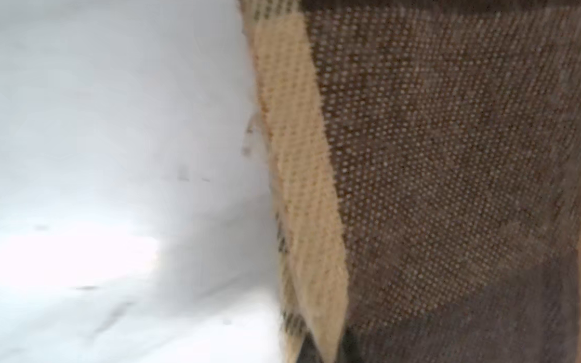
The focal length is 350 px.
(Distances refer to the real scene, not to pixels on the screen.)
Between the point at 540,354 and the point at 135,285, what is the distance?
0.15 meters

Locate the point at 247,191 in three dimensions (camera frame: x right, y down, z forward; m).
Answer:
(-0.014, 0.003, 0.127)

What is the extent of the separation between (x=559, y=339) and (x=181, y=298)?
0.471ft

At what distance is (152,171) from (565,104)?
0.13 m

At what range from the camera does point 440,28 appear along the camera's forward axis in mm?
83

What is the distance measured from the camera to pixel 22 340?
127 millimetres

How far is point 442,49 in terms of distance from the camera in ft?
0.28

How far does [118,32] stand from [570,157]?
147 mm

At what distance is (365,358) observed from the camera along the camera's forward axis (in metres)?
0.11

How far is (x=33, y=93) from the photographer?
110 mm

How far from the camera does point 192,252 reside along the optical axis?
129 millimetres

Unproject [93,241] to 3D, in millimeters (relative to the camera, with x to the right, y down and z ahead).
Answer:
(-62, 17, 123)

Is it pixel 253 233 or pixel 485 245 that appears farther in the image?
pixel 253 233

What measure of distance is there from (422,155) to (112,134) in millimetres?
95

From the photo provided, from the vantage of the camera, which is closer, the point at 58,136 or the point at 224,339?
the point at 58,136

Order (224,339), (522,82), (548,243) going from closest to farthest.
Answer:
(522,82)
(548,243)
(224,339)

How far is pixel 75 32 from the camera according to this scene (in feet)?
0.35

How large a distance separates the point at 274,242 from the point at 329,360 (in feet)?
0.18

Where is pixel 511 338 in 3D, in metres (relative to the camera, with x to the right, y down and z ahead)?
(0.081, 0.053, 0.123)

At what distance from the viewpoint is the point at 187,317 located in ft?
0.44

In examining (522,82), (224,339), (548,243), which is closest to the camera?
(522,82)

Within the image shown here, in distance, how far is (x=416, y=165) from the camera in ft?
0.32
